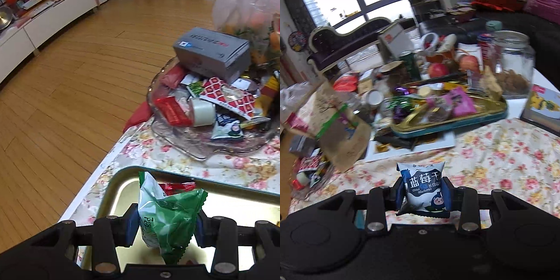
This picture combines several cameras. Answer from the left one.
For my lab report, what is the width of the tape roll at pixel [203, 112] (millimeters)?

34 mm

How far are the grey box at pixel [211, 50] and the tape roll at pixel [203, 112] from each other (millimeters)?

104 mm

